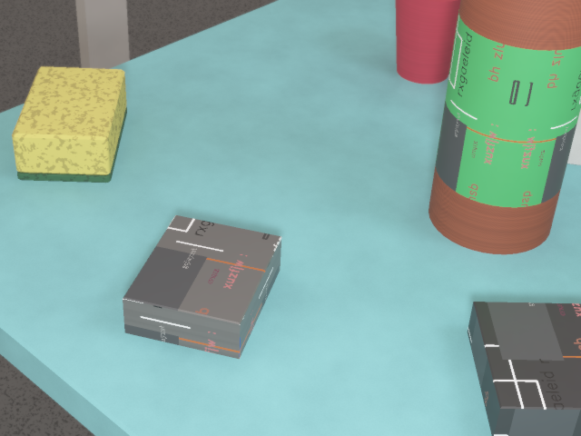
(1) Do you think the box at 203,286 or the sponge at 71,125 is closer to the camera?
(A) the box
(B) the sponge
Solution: A
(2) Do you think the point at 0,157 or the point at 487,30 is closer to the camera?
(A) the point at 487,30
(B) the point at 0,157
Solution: A
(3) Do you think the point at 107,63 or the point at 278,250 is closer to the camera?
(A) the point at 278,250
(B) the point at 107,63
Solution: A
